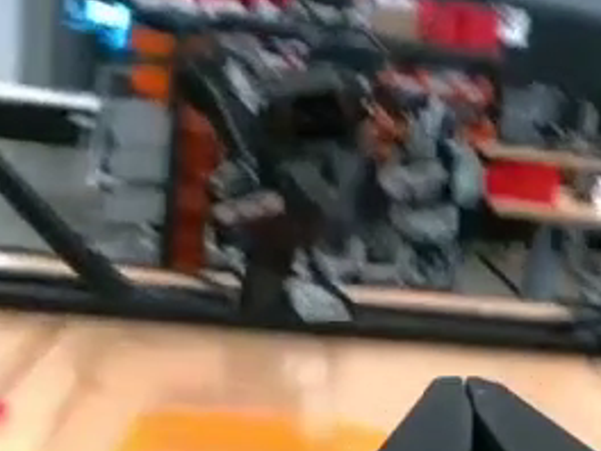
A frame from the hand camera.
[request] Along the optical axis, what's the offset from the spot at (x=342, y=333) to the spot at (x=99, y=28) in cm?
[reply] 382.4
[request] I need to know if the spot at (x=160, y=128) is closer than 400 centimeters to the camera.
[reply] yes
[request] Please report the distance between the lens and the spot at (x=53, y=71). In cm, please.
[reply] 460.0
[request] Calculate the distance from the spot at (x=347, y=345) to the spot at (x=53, y=71). In cm, please.
[reply] 428.4
[request] Estimate the distance from the camera to the spot at (x=347, y=345). In cm, please.
[reply] 70.6
[request] Checking: how far is the spot at (x=358, y=386) from my camera right now in cm?
[reply] 61.7
